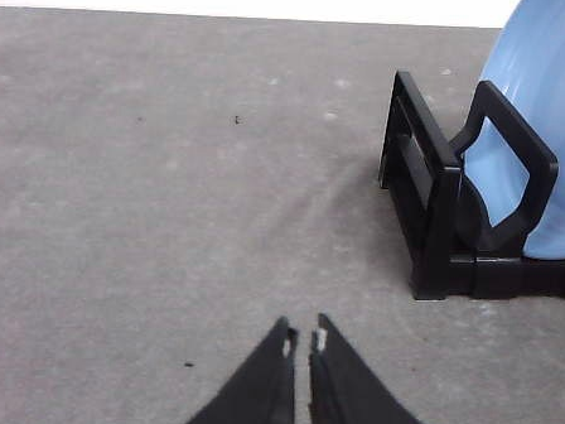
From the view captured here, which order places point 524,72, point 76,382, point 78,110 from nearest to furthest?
point 76,382
point 524,72
point 78,110

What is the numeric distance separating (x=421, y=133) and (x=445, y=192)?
0.045m

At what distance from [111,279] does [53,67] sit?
1.050 ft

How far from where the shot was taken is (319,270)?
12.39 inches

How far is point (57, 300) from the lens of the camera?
11.49 inches

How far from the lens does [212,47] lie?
60.9 centimetres

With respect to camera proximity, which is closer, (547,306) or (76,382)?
(76,382)

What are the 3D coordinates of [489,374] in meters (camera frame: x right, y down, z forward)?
(0.094, 0.073, 0.260)

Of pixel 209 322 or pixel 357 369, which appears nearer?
pixel 357 369

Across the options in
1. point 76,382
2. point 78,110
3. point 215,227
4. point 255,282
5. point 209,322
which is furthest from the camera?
point 78,110

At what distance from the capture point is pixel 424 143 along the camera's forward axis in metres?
0.288

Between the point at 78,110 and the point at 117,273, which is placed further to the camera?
the point at 78,110

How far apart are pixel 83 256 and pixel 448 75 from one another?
404 millimetres

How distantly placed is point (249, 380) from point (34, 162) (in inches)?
13.88

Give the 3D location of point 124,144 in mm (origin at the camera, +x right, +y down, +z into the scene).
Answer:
(-117, -50, 427)

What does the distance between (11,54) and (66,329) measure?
1.300 ft

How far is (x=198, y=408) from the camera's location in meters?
0.241

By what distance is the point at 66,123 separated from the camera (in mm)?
452

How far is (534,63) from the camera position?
1.215ft

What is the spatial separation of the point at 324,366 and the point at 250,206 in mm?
267

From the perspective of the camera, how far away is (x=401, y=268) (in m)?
0.319

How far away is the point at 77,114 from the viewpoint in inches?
18.32

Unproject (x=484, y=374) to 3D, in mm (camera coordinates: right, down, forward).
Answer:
(92, 73, 260)
